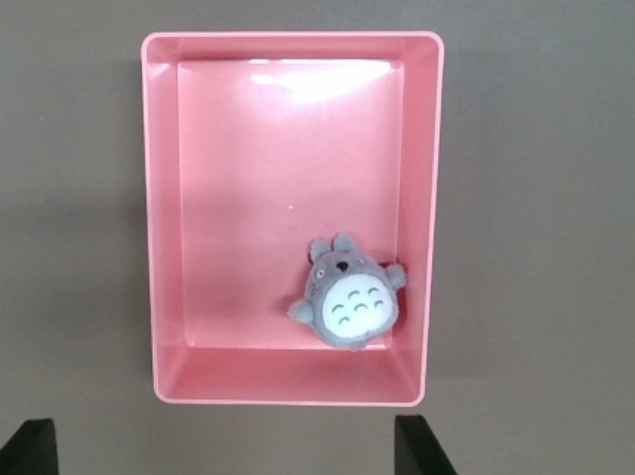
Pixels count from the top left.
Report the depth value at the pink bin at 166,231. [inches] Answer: 20.6 inches
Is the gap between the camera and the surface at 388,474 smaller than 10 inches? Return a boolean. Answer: false
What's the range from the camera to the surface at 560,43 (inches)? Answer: 21.8 inches
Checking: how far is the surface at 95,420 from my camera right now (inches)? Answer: 24.1 inches
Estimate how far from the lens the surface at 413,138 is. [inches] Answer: 20.7 inches
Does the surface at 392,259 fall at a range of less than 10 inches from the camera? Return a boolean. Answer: false
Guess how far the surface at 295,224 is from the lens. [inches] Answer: 22.8 inches
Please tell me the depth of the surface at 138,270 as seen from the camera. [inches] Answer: 22.8 inches
